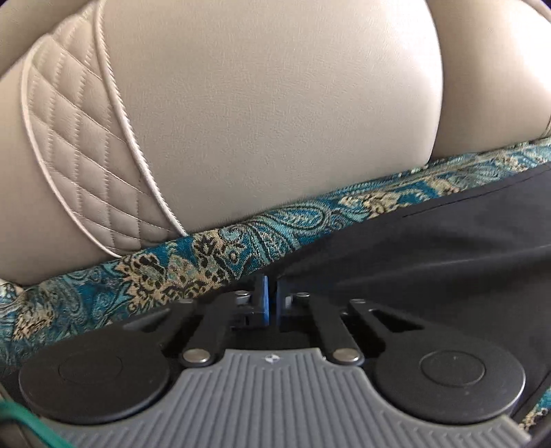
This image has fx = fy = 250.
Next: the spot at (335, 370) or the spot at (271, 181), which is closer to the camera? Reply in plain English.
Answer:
The spot at (335, 370) is closer to the camera.
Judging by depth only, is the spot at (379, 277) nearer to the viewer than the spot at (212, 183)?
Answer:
yep
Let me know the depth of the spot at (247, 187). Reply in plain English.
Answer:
The spot at (247, 187) sits about 24.4 cm away.
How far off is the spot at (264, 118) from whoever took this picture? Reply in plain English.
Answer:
It's about 21.4 cm away.
